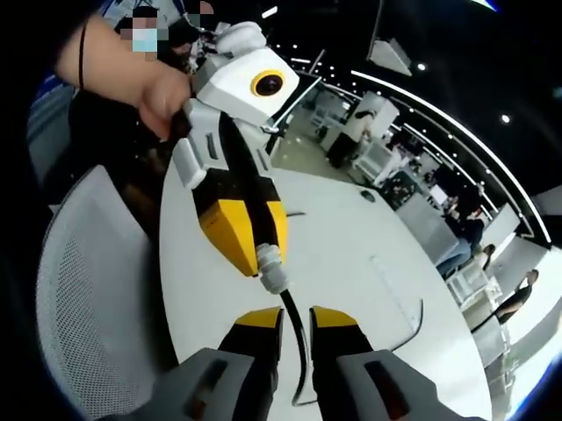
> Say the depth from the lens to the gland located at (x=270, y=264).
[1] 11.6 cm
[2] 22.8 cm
[1] 11.6 cm
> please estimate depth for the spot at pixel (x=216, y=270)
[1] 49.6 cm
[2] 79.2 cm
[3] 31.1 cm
[3] 31.1 cm
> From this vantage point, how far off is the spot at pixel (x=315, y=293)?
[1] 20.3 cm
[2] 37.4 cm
[2] 37.4 cm
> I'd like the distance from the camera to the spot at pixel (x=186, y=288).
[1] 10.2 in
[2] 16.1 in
[1] 10.2 in
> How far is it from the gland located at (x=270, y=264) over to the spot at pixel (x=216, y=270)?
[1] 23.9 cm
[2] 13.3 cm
[1] 23.9 cm
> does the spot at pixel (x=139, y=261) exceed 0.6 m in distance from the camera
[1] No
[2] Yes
[1] No
